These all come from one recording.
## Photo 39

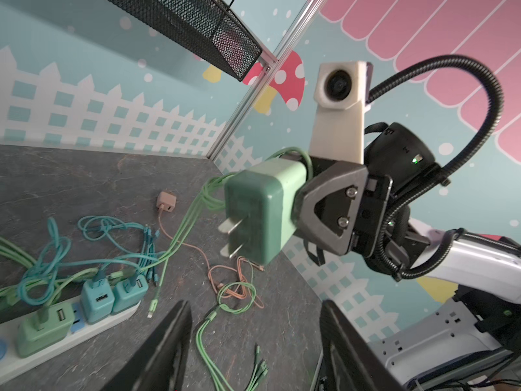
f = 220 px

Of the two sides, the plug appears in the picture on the left.
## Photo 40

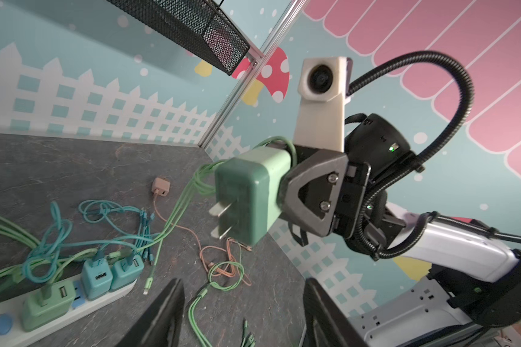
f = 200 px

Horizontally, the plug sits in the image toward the left.
